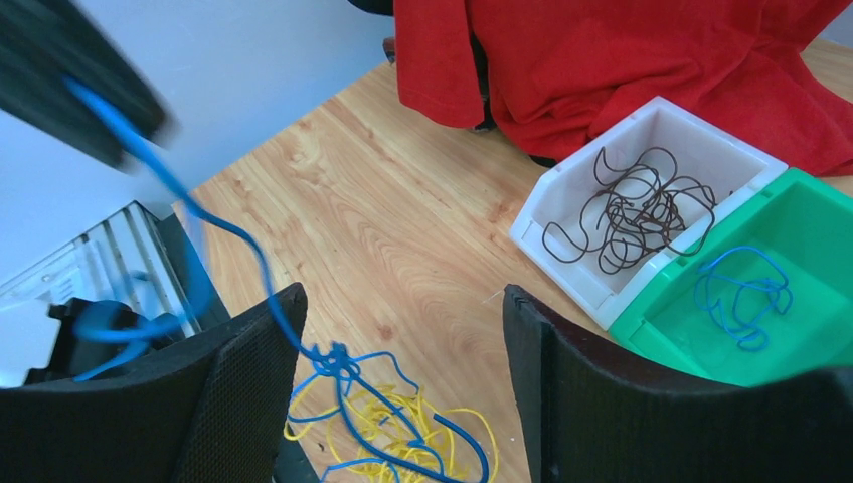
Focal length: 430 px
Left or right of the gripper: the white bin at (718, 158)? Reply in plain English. Right, as far as I can tell.
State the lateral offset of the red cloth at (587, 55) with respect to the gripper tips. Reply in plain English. 161 mm to the right, approximately.
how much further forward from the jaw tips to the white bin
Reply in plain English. 203 mm ahead.
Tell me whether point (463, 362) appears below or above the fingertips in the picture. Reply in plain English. Point (463, 362) appears below the fingertips in the picture.
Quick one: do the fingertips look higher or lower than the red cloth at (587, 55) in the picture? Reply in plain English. The fingertips are lower in the picture.
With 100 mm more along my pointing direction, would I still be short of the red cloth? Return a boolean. True
